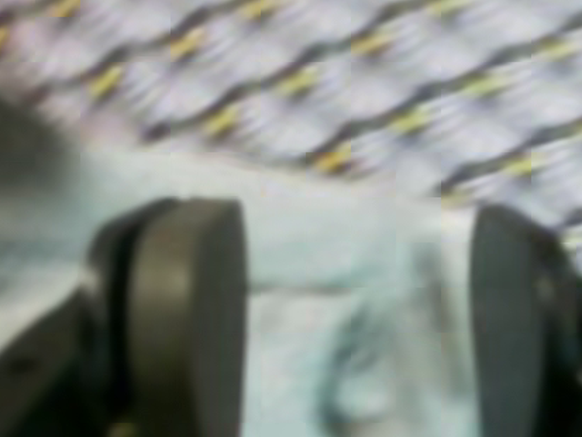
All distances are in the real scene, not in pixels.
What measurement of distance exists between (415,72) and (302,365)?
99 millimetres

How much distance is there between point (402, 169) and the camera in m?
0.246

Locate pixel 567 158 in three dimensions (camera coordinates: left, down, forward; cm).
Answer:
(-8.9, -1.9, 24.5)

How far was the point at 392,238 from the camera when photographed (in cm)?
24.0

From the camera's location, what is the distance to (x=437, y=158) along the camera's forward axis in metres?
0.246

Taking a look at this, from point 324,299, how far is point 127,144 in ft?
0.258

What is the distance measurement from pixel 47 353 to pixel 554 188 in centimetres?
19.5

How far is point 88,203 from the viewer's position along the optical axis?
0.241 metres

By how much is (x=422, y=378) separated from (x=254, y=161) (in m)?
0.086

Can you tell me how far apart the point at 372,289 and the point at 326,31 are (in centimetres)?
8.3

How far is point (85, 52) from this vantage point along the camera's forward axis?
25.5 cm

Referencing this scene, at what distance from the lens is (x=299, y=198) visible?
24.4 centimetres

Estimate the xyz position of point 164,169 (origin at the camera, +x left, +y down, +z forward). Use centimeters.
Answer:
(3.9, -1.4, 24.7)

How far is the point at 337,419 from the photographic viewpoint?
0.233 m

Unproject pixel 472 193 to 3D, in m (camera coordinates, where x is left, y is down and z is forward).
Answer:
(-0.058, -0.008, 0.245)

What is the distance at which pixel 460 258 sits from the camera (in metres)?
0.238

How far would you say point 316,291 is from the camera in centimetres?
23.9
